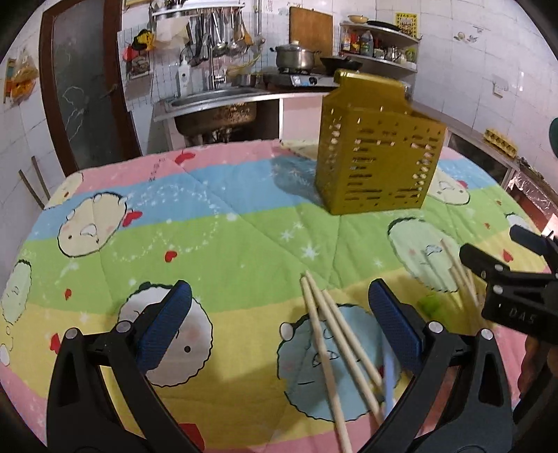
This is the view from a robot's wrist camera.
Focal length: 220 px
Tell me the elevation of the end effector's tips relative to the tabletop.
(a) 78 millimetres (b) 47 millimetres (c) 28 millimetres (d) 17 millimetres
b
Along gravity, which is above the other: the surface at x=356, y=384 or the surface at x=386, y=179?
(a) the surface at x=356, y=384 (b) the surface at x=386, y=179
b
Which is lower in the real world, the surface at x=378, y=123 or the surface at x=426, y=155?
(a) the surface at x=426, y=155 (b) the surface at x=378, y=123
a
